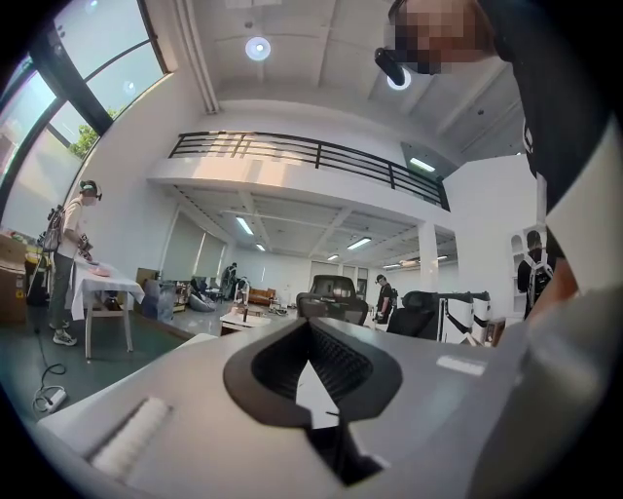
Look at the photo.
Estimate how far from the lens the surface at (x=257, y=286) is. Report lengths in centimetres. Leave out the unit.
587
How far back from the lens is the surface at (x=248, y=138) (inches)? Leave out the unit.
97
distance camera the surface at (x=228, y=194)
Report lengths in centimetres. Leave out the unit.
281
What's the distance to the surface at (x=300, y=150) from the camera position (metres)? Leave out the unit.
2.52
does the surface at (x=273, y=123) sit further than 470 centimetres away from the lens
Nope
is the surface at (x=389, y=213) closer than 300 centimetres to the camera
Yep
